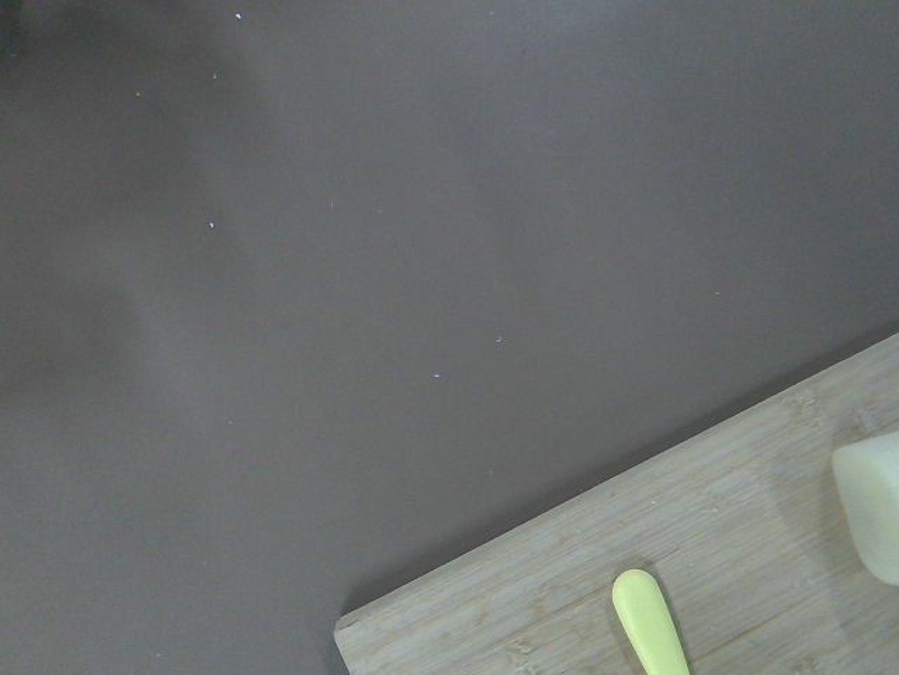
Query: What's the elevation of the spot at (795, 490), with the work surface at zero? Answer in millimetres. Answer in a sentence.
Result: Its height is 18 mm.
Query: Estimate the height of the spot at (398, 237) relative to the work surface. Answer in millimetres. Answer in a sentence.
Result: Its height is 0 mm.
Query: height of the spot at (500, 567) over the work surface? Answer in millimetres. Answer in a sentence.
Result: Its height is 17 mm.
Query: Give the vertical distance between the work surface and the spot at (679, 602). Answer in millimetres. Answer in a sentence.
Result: Its height is 19 mm.
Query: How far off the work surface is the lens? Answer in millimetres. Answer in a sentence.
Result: The camera is at 321 mm.
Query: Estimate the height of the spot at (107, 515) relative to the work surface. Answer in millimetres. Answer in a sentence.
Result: Its height is 0 mm.
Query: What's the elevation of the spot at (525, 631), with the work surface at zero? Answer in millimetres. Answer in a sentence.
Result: Its height is 18 mm.
